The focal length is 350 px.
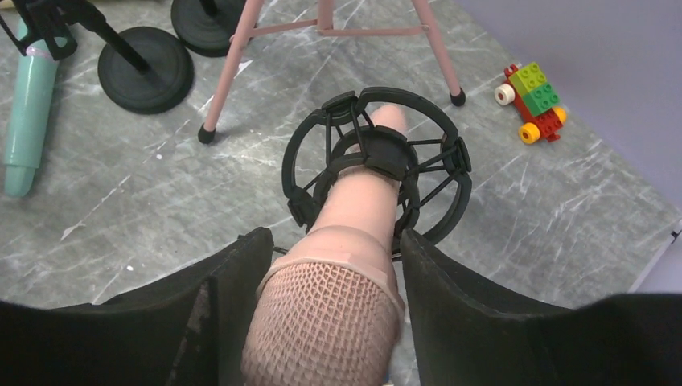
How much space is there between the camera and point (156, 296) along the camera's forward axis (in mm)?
75

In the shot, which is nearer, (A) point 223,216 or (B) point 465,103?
(A) point 223,216

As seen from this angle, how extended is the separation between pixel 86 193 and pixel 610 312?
1.747 ft

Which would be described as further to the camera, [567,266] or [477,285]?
[567,266]

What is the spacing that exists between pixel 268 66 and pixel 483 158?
0.323 meters

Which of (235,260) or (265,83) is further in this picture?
(265,83)

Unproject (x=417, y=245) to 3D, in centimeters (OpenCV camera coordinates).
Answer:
(2.3, 1.8, 11.6)

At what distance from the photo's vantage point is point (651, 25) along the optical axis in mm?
360

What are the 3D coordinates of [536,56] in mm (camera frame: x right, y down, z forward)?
(264, -188, 484)

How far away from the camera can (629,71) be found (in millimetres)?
410

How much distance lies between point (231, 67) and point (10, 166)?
29.5cm

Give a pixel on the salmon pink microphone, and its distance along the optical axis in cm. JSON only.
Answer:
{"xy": [346, 274], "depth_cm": 10.4}

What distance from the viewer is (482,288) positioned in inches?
3.19

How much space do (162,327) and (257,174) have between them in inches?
15.82

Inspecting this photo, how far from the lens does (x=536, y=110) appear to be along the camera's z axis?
458 mm

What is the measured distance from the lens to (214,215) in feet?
1.457

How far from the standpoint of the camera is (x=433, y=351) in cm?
8.7

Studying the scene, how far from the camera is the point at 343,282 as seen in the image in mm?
102
